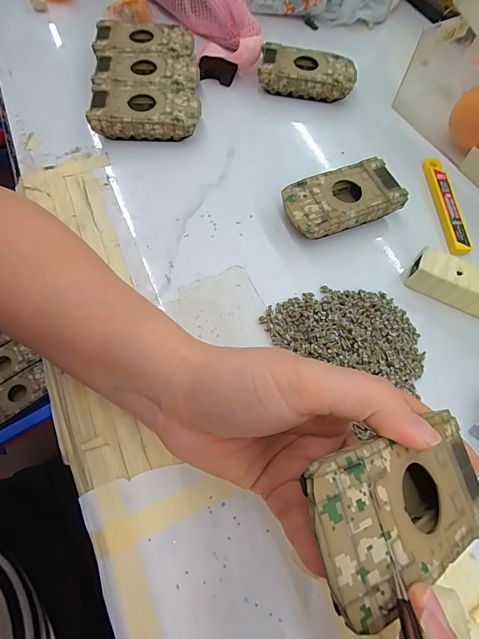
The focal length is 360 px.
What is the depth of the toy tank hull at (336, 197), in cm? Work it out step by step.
Opposite edges: (287, 217), (398, 182)
Physical size ≈ 9.8 cm
Size in pixels = √((398 − 287)² + (217 − 182)²) = 116 px
Depth = focal length × physical size ÷ size in pixels = 360 × 9.8 ÷ 116 = 30.4 cm
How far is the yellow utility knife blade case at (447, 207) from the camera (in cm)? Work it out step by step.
Opposite edges: (431, 158), (463, 255)
Physical size ≈ 9.0 cm
Size in pixels = √((463 − 431)² + (255 − 158)²) = 102 px
Depth = focal length × physical size ÷ size in pixels = 360 × 9.0 ÷ 102 = 31.8 cm
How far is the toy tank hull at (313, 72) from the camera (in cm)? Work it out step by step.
Opposite edges: (258, 66), (355, 83)
Physical size ≈ 10.2 cm
Size in pixels = √((355 − 258)² + (83 − 66)²) = 98 px
Depth = focal length × physical size ÷ size in pixels = 360 × 10.2 ÷ 98 = 37.5 cm
